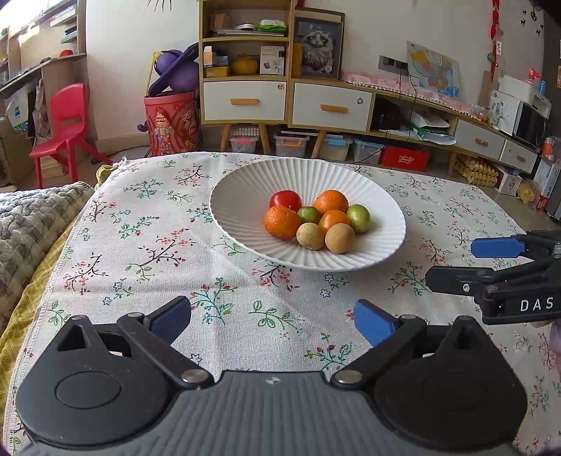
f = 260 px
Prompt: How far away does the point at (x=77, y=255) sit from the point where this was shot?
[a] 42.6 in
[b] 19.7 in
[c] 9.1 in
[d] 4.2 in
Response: c

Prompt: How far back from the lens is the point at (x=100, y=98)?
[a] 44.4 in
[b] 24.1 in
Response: a

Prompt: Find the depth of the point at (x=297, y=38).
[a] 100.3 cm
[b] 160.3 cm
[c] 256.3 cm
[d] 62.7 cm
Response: a

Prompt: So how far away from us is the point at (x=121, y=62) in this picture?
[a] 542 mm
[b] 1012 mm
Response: b

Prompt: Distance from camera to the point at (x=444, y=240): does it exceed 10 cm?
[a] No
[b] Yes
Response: b

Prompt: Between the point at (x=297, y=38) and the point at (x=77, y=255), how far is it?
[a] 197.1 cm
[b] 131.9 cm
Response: b

